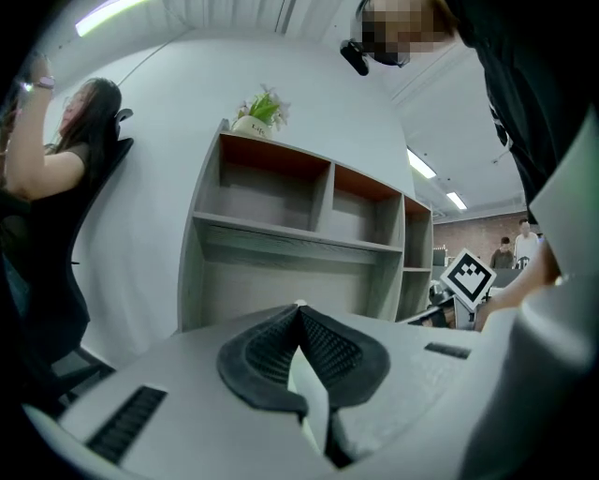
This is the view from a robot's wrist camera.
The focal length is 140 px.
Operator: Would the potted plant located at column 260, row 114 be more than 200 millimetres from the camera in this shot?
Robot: Yes
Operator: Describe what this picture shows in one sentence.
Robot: A wide-angle view past dark ribbed gripper fingers shows a mostly empty grey shelf unit with a potted plant on top, a person seated on the left, someone leaning in on the right, and more people in the background.
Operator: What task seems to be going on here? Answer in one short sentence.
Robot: A gripper seems to be holding a thin pale object in front of a shelf unit, though the exact goal isn't clear.
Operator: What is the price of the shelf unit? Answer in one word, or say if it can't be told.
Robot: Unknown
